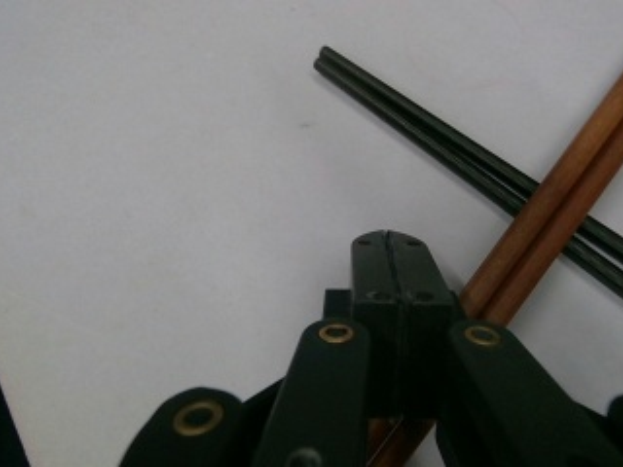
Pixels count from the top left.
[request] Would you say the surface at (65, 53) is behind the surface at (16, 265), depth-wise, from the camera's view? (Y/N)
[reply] Y
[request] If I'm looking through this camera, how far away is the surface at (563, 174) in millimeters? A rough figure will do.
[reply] 108 mm
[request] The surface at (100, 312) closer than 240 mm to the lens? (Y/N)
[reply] Y
